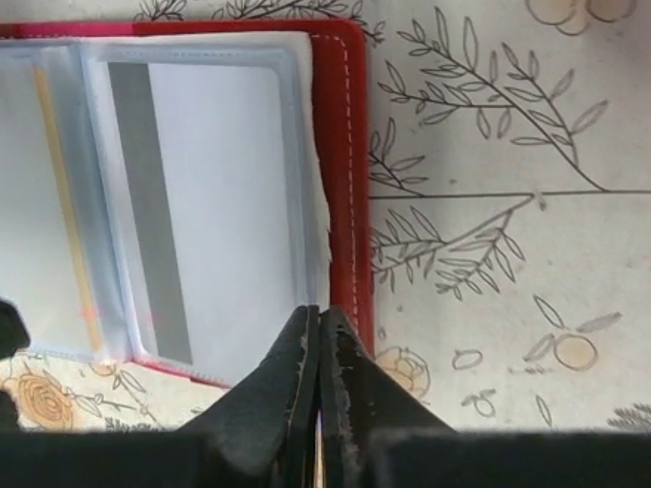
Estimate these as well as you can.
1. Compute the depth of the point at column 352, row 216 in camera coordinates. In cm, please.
15.4 centimeters
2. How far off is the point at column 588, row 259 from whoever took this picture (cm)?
13.7 centimeters
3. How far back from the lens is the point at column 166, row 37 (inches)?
5.9 inches
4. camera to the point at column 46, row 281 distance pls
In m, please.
0.190 meters
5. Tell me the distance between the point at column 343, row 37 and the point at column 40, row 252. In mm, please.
110 millimeters
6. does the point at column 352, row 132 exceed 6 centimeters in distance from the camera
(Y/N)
Y
